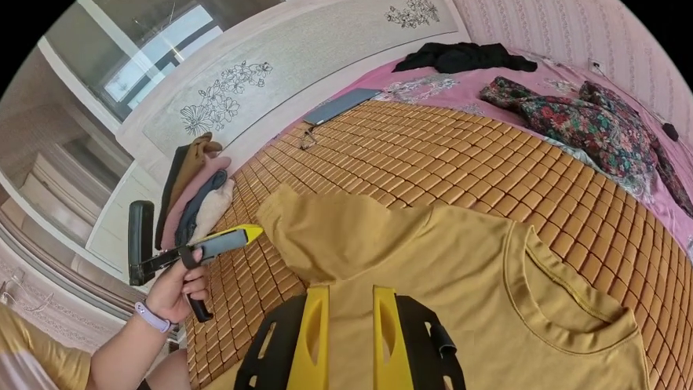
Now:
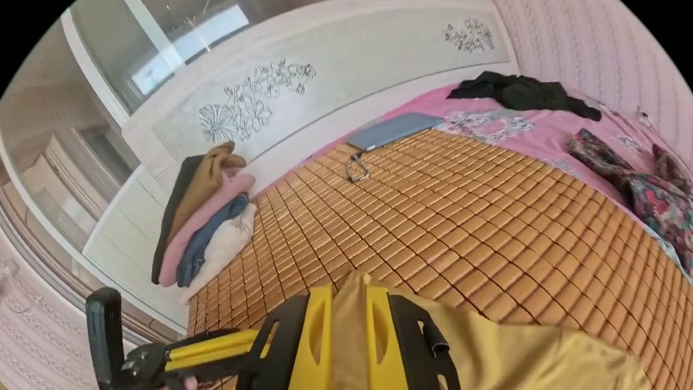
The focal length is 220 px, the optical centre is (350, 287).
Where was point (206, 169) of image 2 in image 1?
[193, 153]
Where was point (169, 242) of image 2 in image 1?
[168, 212]
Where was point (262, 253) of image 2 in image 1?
[240, 213]
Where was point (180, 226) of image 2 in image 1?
[176, 198]
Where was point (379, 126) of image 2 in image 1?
[329, 104]
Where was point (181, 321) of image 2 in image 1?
hidden
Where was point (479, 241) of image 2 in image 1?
[378, 169]
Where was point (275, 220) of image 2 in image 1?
[248, 187]
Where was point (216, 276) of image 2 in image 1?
[206, 235]
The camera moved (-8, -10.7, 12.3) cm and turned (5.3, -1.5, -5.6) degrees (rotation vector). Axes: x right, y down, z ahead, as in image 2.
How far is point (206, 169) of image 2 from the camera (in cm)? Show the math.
Same point in image 1: (193, 153)
Lens distortion: too large to triangulate
Estimated depth: about 29.5 cm
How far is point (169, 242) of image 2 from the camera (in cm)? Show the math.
Same point in image 1: (168, 212)
Lens distortion: too large to triangulate
Estimated depth: about 35.0 cm
